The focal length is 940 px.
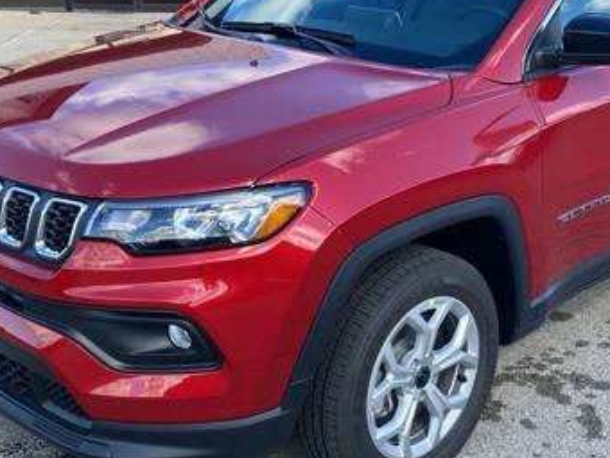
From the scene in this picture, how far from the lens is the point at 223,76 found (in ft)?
9.89

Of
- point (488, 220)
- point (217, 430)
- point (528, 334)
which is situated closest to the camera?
point (217, 430)

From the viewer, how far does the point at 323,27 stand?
3461mm

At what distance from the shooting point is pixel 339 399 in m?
2.66

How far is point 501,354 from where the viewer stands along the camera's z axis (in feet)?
12.8

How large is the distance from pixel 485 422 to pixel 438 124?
1231 mm

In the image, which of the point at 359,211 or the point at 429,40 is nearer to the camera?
the point at 359,211

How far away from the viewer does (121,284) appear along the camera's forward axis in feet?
7.79

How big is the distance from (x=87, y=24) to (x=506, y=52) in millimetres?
10843

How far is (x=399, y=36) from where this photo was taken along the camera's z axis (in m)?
3.27

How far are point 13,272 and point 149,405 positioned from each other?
1.65 feet

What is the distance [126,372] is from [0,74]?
146 centimetres

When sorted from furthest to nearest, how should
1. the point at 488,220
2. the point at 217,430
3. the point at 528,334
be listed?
1. the point at 528,334
2. the point at 488,220
3. the point at 217,430

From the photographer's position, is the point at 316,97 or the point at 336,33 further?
the point at 336,33

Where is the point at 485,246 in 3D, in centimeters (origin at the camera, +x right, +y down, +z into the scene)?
(60, 6, 311)

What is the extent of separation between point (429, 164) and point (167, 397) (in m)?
0.98

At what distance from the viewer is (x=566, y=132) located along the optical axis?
3.13 metres

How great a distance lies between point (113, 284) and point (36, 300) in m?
0.25

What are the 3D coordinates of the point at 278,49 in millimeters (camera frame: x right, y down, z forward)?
(-90, -629, 3310)

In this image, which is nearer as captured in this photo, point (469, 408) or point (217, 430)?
point (217, 430)

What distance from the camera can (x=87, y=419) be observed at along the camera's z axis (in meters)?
2.55

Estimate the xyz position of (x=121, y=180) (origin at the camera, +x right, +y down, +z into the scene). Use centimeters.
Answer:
(-46, -12, 241)

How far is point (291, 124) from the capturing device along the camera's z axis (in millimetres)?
2589
